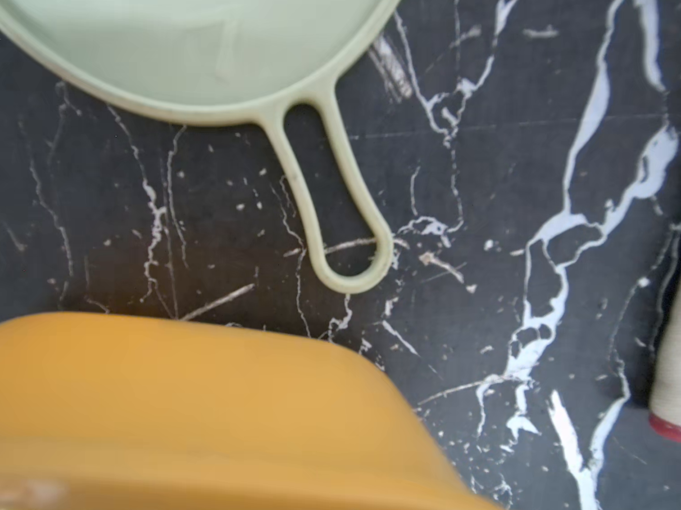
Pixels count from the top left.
Can you tell how far the pale green dustpan @ (x=202, y=46) is from the camera? Reply in plain English. -> Estimated at 7.3 centimeters.
Quick one: depth of the surface at (x=368, y=22)? Reply in plain English. -> Maybe 7.6 centimeters.
Pick the nearer of the surface at (x=525, y=249) and the surface at (x=120, y=110). Reply in plain English. -> It looks like the surface at (x=120, y=110) is nearer.
